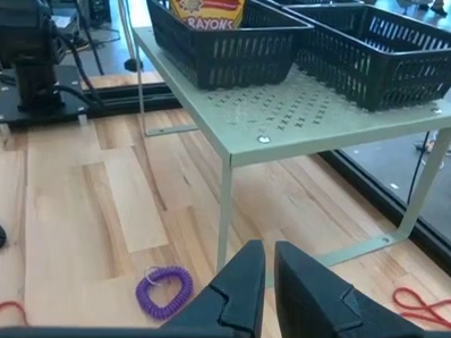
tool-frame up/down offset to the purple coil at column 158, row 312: 14.9cm down
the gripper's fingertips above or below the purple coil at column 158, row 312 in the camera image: above
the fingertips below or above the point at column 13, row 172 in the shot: below
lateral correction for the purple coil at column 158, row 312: left
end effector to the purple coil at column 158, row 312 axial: 15.8cm
